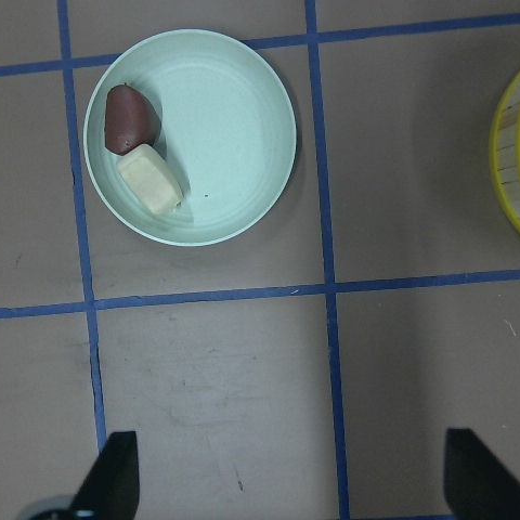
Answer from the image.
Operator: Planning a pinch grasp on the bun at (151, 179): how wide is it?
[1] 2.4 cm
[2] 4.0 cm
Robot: 2
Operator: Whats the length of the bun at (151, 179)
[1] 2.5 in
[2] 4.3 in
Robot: 1
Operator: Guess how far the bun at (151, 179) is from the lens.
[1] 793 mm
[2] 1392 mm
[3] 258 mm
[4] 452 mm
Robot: 4
